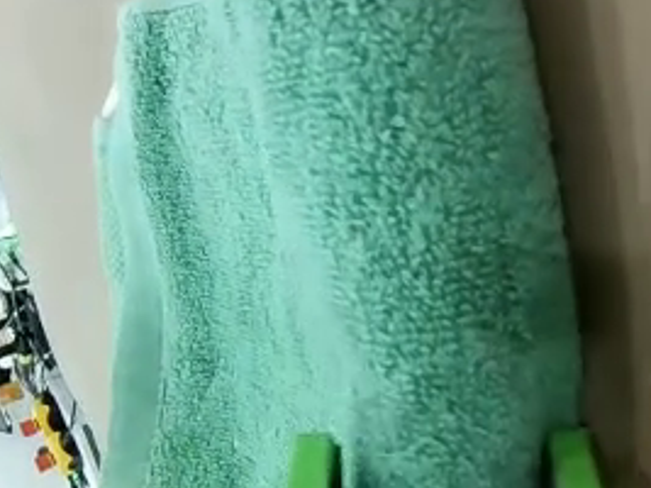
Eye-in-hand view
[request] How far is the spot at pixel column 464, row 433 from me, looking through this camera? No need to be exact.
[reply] 5 in
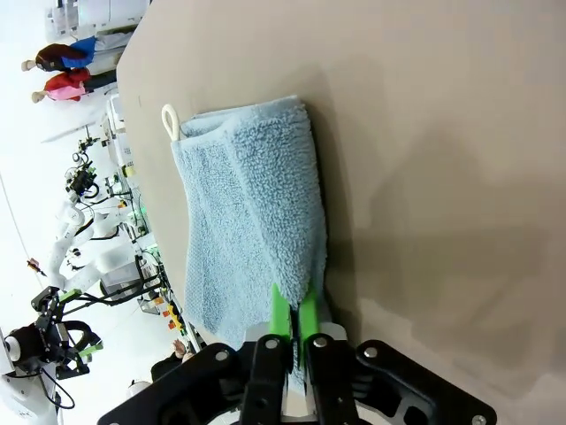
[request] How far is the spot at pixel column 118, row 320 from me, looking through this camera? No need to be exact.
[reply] 133 in
